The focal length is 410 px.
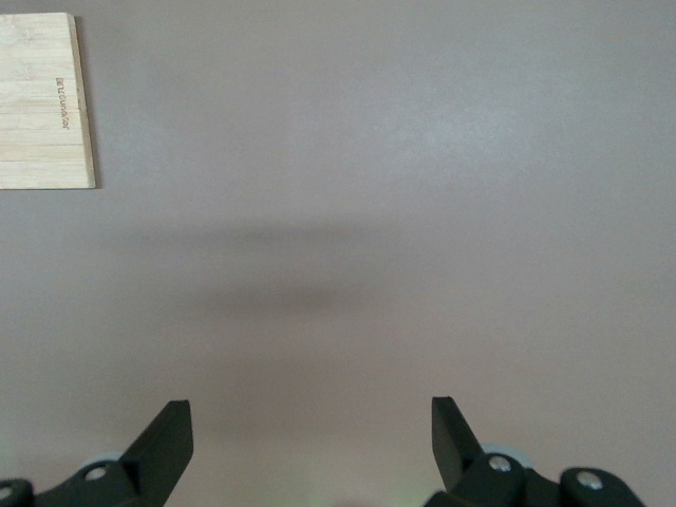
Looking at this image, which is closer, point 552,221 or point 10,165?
point 552,221

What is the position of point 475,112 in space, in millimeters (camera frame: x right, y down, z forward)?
(180, -190, 542)

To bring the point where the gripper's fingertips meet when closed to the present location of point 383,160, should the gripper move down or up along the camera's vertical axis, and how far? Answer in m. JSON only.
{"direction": "up", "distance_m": 0.191}

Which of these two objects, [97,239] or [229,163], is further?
[97,239]

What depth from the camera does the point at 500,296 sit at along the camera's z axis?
59.0cm

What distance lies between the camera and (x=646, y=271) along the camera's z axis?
56.3 cm

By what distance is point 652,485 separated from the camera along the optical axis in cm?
62.8

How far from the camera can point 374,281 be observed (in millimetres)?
603

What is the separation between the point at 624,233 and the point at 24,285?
0.913 metres

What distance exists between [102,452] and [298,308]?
0.452 meters

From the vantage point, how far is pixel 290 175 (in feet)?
1.910

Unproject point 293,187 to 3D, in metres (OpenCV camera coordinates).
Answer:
(-0.068, -0.097, 0.585)

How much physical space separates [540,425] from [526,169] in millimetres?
389

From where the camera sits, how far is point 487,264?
582mm

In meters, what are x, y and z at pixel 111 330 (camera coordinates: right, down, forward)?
(-0.373, 0.122, 0.660)

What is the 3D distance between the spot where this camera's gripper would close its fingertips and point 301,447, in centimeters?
57.3

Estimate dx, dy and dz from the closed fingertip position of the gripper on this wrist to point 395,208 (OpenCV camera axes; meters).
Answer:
(0.088, -0.125, 0.415)

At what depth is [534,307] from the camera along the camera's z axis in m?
0.589

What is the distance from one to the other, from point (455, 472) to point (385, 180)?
18.86 inches

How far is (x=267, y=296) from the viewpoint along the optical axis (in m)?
0.623

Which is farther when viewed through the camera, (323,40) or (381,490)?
(381,490)

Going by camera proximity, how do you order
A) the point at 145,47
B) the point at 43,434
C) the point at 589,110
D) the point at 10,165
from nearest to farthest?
the point at 589,110
the point at 145,47
the point at 10,165
the point at 43,434

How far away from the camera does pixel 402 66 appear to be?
539mm

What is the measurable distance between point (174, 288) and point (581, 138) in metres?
0.621

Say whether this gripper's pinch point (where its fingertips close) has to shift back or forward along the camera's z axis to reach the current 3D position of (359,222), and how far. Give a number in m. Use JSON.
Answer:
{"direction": "forward", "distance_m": 0.423}

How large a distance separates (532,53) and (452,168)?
6.83 inches

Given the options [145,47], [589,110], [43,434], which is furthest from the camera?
[43,434]
